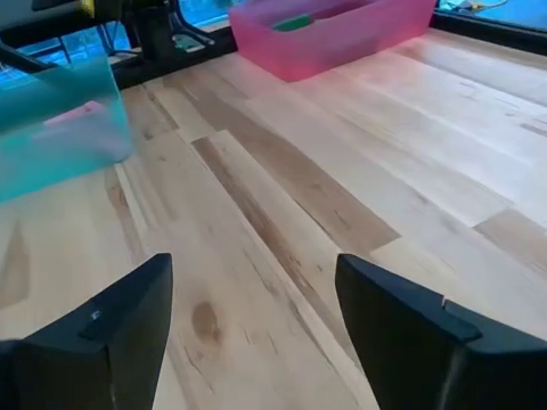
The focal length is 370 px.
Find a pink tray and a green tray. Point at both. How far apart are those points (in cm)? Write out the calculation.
Pink tray: pixel (335, 24), depth ≈ 45.6 cm
Green tray: pixel (6, 149), depth ≈ 36.5 cm
Difference in the image plane ≈ 39.1 cm
Depth difference = 45.6 − 36.5 = 9.1 cm
Distance = √(difference in the image plane² + depth difference²) = √(39.1² + 9.1²) = 40.1 cm
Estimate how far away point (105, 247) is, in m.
0.313
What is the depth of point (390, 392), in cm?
8.0
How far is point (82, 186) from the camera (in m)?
0.391
